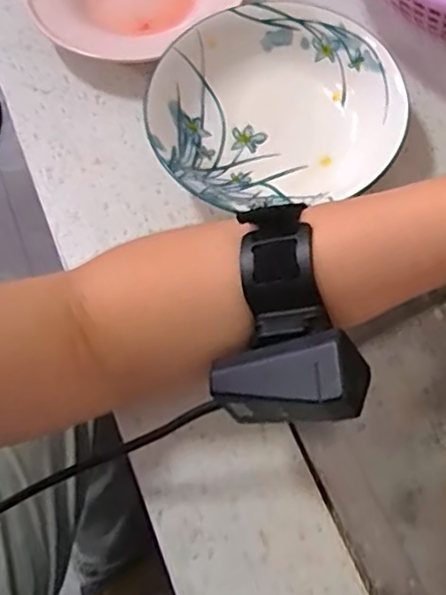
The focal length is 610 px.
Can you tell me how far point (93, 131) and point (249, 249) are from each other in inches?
8.30

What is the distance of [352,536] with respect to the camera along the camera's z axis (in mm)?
375

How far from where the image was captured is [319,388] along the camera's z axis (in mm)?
277

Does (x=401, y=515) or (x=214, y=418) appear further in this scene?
(x=401, y=515)

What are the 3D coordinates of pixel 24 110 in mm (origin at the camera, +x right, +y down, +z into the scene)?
(-151, -144, 460)

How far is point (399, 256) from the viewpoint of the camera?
27.8 centimetres

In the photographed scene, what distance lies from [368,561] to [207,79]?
31.7cm

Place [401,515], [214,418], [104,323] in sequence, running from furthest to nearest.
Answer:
1. [401,515]
2. [214,418]
3. [104,323]

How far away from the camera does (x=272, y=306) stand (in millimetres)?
302

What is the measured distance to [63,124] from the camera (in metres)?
0.455

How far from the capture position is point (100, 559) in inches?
36.80

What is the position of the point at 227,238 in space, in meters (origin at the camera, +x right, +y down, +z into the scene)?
(0.003, -0.033, 0.320)

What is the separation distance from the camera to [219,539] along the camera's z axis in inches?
14.66

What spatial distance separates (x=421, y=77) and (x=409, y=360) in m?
0.255

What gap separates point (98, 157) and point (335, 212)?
8.43 inches

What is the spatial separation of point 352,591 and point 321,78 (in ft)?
1.031

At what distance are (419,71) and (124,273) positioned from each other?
0.923 feet

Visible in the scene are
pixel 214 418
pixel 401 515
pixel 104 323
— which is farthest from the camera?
pixel 401 515

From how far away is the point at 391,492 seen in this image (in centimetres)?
53.4

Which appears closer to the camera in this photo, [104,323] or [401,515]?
[104,323]

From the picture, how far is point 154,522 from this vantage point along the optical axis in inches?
14.87

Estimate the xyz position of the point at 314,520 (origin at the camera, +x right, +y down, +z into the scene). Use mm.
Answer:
(52, 112, 370)
